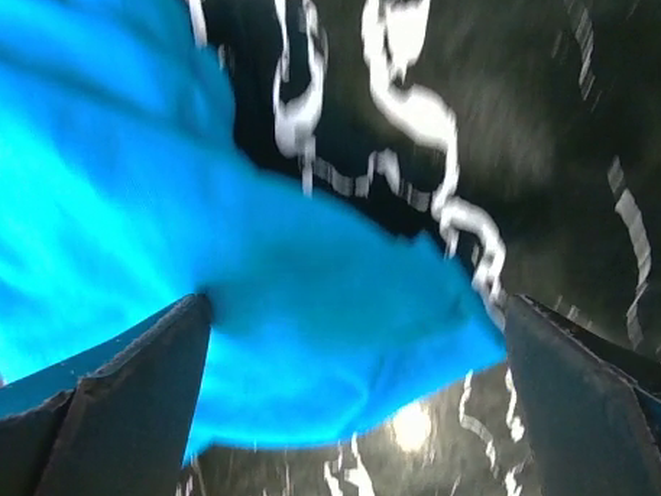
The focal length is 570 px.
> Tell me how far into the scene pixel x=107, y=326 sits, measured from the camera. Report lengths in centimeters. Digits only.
17.4
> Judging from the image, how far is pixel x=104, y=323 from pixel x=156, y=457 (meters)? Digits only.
0.070
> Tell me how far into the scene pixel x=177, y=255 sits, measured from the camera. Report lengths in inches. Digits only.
5.8
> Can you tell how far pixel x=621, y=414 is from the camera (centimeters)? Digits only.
8.1
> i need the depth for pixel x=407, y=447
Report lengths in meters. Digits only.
0.206
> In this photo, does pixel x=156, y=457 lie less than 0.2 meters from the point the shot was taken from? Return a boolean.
true
